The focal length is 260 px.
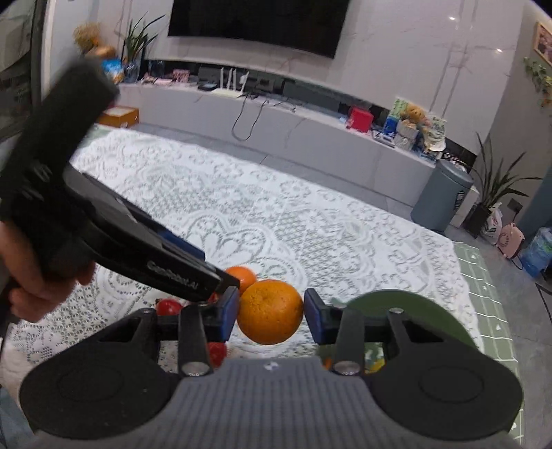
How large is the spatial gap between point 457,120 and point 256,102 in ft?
4.412

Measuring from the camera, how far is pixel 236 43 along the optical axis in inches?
55.09

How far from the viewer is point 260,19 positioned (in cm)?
120.5

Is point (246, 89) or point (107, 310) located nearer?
point (107, 310)

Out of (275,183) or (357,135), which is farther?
(357,135)

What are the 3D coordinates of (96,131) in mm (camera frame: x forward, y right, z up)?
(562, -491, 284)

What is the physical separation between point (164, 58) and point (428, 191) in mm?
2117

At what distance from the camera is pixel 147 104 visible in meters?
1.578

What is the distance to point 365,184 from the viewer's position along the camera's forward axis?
1.513m

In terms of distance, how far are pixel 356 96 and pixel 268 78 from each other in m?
0.598

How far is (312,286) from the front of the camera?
1.056 ft

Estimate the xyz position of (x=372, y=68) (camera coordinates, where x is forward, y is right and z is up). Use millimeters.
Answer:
(1299, 627, 1026)

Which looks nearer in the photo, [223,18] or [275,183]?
[275,183]

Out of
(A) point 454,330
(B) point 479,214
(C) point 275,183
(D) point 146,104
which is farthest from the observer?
(D) point 146,104

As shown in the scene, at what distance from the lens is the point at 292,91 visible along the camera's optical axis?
158.2cm

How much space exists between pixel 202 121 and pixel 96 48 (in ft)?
4.459

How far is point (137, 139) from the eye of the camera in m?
0.553

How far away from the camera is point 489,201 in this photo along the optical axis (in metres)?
1.323

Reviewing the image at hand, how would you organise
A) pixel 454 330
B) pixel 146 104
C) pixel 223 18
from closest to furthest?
pixel 454 330, pixel 223 18, pixel 146 104

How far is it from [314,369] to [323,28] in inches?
66.43

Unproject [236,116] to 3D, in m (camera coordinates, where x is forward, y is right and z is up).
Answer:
(1.488, -0.224, 0.719)

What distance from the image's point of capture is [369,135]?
1.428 meters

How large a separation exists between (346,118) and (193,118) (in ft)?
3.323
